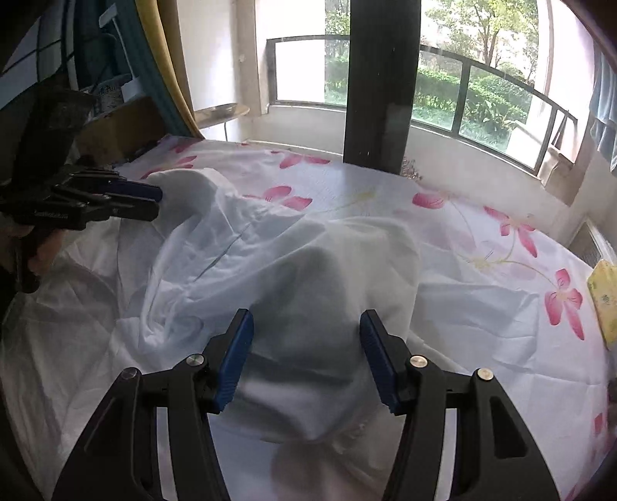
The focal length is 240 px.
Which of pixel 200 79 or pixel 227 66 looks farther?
pixel 227 66

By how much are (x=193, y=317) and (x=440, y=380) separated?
0.136 m

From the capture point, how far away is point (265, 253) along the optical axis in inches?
6.38

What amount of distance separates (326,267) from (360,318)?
32mm

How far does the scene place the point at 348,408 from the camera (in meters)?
0.100

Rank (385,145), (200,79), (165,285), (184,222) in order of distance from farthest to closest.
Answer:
(200,79) → (385,145) → (184,222) → (165,285)

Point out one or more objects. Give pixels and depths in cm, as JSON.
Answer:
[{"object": "pink-flowered bedsheet", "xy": [482, 308], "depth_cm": 14.2}, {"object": "crumpled white garment", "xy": [239, 247], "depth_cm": 17.6}]

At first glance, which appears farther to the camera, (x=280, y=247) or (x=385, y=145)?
(x=385, y=145)

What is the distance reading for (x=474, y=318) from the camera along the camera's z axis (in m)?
0.136

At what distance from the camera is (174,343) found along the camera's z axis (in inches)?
4.87

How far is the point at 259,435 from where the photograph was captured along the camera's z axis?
9.8 cm

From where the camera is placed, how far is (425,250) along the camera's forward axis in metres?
0.200

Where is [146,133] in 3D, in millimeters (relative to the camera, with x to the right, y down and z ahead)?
(-374, -286, 404)

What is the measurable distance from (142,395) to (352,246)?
0.131 meters

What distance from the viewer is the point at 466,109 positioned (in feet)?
3.612

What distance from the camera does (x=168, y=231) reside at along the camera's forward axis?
7.42 inches

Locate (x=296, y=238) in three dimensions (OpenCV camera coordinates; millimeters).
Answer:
(-8, -12, 157)

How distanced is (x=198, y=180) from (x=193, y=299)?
11.4 centimetres
